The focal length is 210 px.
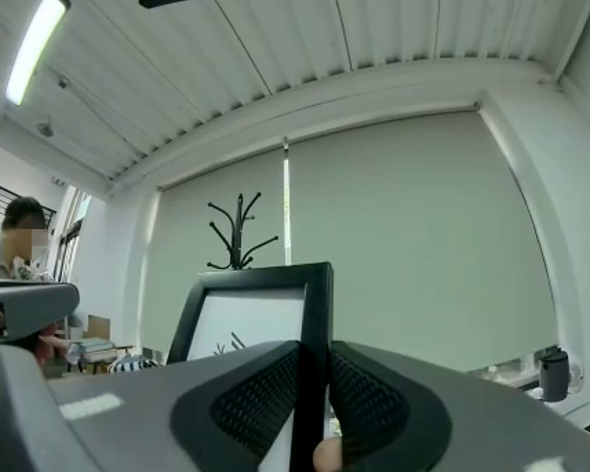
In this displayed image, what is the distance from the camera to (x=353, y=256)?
1.261 meters

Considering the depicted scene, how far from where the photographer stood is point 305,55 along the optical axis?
128.4 cm

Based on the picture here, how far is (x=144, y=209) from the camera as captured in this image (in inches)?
85.30

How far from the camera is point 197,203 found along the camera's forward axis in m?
1.987

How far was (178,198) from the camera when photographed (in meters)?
2.154

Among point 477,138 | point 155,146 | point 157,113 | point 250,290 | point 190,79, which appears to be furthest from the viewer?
point 155,146

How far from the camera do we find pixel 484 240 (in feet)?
3.172

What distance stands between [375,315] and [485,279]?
700 mm

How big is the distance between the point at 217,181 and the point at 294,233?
105.2cm

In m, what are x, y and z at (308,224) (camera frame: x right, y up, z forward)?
(0.091, 0.083, 1.451)

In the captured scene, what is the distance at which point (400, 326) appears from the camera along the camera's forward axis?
103.3cm

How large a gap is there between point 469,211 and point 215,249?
190.6cm

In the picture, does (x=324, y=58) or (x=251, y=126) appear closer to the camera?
(x=324, y=58)

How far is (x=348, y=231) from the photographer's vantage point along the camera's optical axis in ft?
4.343

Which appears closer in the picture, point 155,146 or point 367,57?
point 367,57

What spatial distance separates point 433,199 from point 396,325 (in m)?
0.827

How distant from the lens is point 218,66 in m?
1.335

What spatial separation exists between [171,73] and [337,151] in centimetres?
151.5

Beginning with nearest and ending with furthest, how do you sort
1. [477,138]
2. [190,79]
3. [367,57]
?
[477,138], [367,57], [190,79]

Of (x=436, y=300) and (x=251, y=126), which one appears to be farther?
(x=251, y=126)

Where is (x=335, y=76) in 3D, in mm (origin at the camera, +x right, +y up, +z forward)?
(308, 1300, 1426)

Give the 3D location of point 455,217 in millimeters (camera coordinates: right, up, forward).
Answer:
(999, 121, 1077)

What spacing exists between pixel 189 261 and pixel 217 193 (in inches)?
26.66
